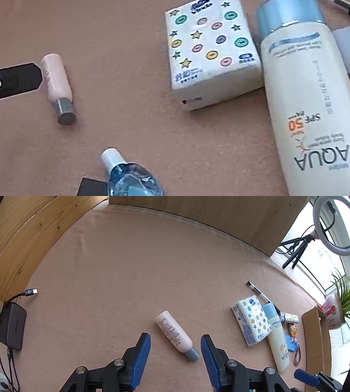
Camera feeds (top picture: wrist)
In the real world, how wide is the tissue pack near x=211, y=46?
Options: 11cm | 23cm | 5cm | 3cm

5cm

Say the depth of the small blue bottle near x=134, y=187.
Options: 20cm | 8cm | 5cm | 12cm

20cm

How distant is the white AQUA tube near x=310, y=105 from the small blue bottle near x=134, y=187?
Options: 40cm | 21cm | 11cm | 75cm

11cm

